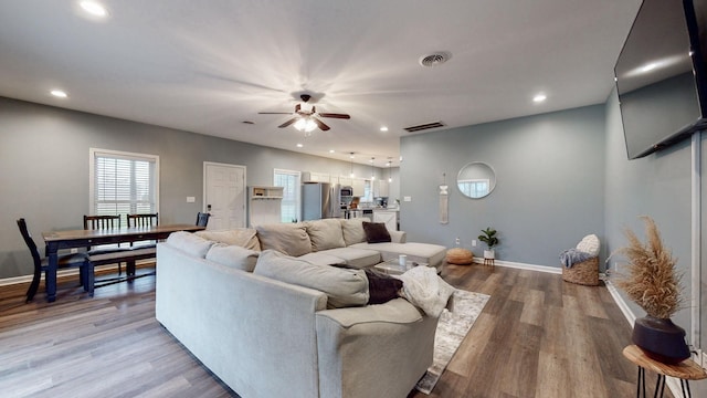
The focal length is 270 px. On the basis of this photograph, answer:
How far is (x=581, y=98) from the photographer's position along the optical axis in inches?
154

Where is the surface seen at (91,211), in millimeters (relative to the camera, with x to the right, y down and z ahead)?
(-4345, 210, 4531)

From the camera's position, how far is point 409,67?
9.57 feet

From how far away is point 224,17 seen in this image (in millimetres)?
2119

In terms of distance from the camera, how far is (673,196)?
1851 mm

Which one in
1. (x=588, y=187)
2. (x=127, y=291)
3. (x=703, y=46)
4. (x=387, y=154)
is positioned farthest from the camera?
(x=387, y=154)

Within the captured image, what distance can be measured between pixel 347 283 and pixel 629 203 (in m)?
3.29

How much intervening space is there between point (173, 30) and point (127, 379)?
8.74 ft

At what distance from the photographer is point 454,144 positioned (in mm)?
5434

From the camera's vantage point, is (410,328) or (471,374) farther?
(471,374)

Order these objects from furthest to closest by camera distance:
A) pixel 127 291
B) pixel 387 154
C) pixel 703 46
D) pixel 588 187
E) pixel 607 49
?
pixel 387 154, pixel 588 187, pixel 127 291, pixel 607 49, pixel 703 46

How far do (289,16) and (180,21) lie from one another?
2.91ft

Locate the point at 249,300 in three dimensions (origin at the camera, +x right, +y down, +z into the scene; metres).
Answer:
(-0.60, 0.58, 1.56)

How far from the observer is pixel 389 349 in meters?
1.37

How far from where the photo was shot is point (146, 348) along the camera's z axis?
2219 mm

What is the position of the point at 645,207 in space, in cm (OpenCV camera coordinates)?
(253, 7, 237)

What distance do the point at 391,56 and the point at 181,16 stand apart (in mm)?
1796

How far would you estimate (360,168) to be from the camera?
1083 centimetres

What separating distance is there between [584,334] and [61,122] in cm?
724

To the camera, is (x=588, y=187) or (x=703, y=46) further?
(x=588, y=187)

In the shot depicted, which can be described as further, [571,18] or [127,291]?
[127,291]

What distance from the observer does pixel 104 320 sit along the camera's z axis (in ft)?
8.96

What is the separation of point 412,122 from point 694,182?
3.75 meters
